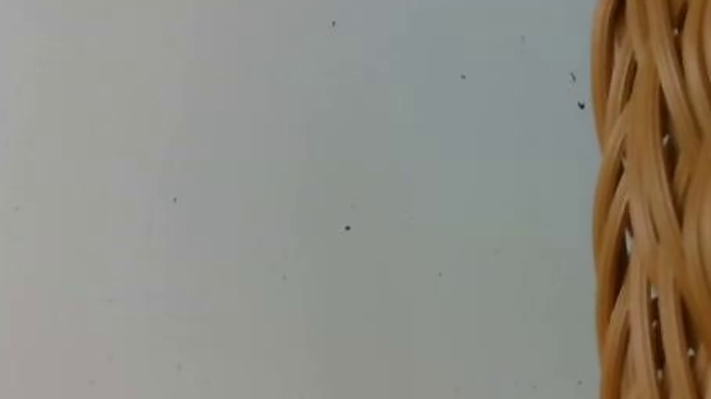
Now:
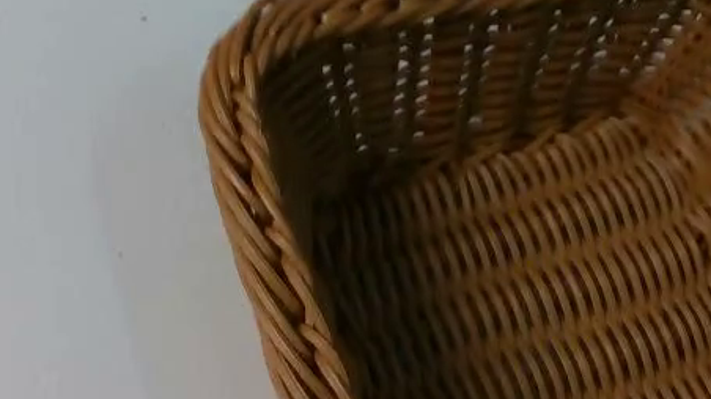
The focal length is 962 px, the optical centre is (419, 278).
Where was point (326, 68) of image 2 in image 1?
moved
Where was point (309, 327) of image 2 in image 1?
moved
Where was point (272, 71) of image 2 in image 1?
moved
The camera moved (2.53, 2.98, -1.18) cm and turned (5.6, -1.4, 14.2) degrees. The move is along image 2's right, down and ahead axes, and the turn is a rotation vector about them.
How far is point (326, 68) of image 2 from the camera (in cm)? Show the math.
Same point in image 1: it moved, so can't triangulate
Depth by eye ~ 26.9 cm
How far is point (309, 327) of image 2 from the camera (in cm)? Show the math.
Same point in image 1: it moved, so can't triangulate
Depth by eye ~ 22.9 cm
